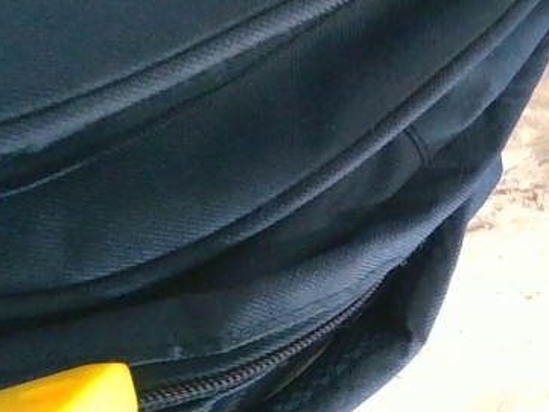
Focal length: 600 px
Measured in 3D, the distance from pixel (198,186) to pixel (370,262) is 5 centimetres.
Looking through the camera, pixel (390,399) is about 23 centimetres away.
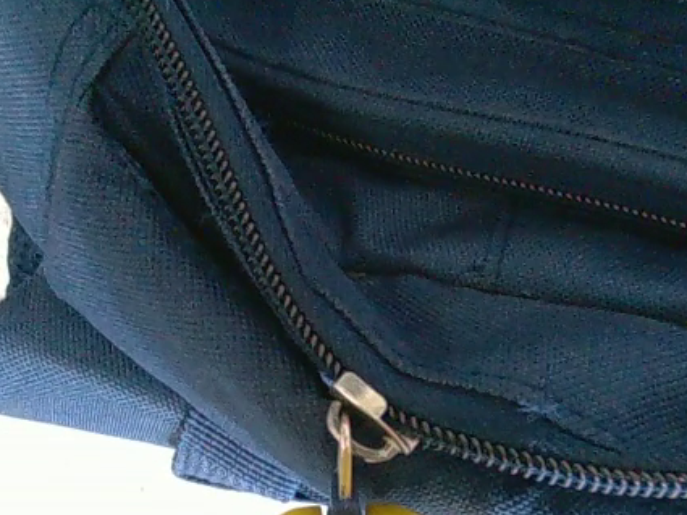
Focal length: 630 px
Measured in 3D, the distance from pixel (311,54) to pixel (592,252) is 7 centimetres.
Looking through the camera, pixel (343,192) is about 14 centimetres away.
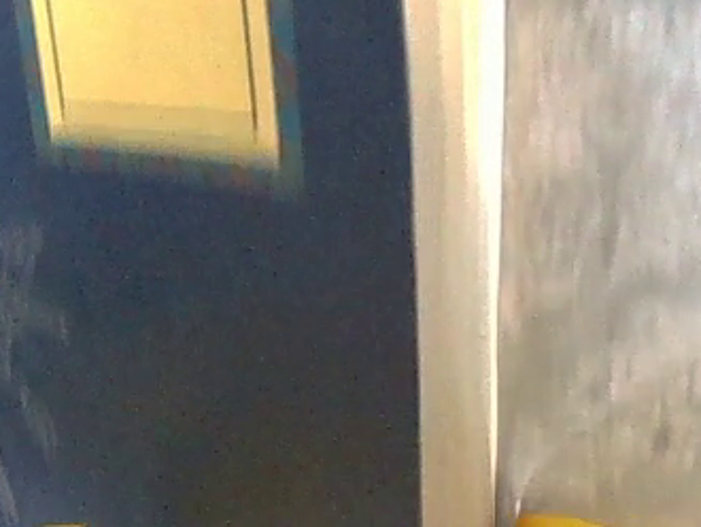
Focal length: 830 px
Measured in 3D, the distance from pixel (209,332) to pixel (58,173) is 2 centimetres.
Looking through the camera, pixel (691,406) is about 8 centimetres away.
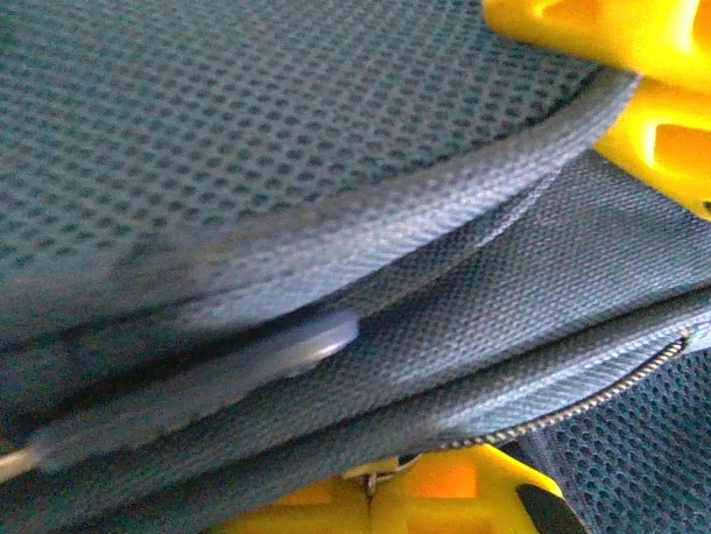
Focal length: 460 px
Measured in 3D, the distance from pixel (625,363) to pixel (346,519) is 5 centimetres.
Looking through the camera, pixel (382,484) is about 6 centimetres away.
